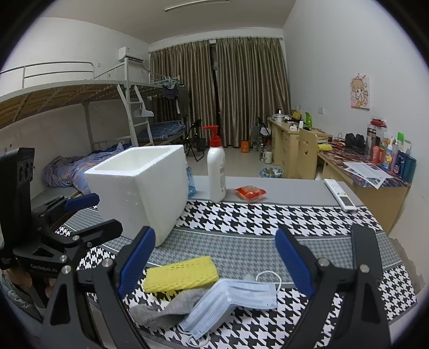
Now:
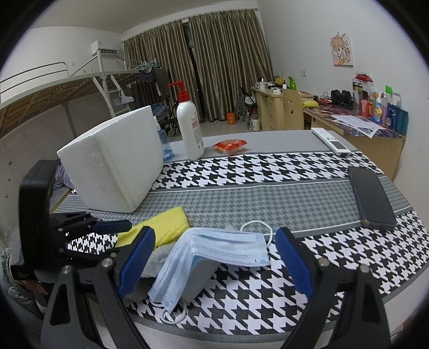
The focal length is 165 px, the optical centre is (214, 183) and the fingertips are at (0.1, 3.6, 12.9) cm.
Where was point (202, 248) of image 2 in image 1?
[233, 297]
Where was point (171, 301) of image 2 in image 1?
[199, 331]
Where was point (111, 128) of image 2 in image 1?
[149, 170]
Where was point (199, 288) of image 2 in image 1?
[221, 322]
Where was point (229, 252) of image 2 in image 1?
[249, 298]
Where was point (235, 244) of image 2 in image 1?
[254, 292]
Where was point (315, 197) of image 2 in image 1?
[319, 253]
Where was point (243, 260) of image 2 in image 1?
[258, 304]
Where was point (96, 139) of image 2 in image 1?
[135, 181]
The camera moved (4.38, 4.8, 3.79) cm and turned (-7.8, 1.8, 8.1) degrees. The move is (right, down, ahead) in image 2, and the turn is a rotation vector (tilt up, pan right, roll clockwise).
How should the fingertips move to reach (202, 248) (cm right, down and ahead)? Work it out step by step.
Same point in image 1: (233, 297)
Lens distortion: too large to triangulate
Depth by eye ≈ 13.0 cm
Right of the camera ≈ -1.1 cm
Down from the camera ≈ 5.5 cm
Offset = (right, down, depth) − fingertips = (-1.1, 5.5, 13.0) − (0.1, 3.6, 12.9) = (-1.2, 1.9, 0.1) cm
If I closed now, would that point be between the fingertips? maybe
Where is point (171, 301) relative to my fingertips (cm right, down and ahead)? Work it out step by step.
Same point in image 1: (199, 331)
Lens distortion: too large to triangulate
Depth by eye ≈ 12.6 cm
Right of the camera ≈ -4.3 cm
Down from the camera ≈ 11.6 cm
Offset = (right, down, depth) − fingertips = (-4.3, 11.6, 12.6) − (0.1, 3.6, 12.9) = (-4.4, 8.0, -0.3) cm
If I closed now, would that point be between the fingertips? no
